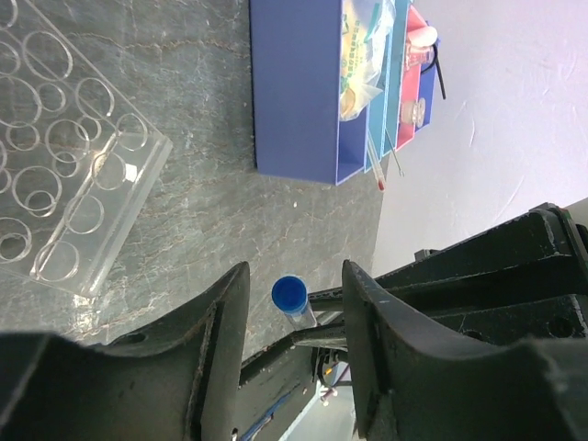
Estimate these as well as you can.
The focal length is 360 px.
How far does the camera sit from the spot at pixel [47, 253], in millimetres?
Approx. 154 mm
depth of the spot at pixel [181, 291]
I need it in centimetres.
Approx. 23.8 cm
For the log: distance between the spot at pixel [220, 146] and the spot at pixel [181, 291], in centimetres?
Approx. 10.3 cm
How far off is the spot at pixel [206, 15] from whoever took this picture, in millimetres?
Approx. 219 mm
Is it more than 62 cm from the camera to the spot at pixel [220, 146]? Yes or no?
No
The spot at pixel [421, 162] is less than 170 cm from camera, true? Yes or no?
Yes
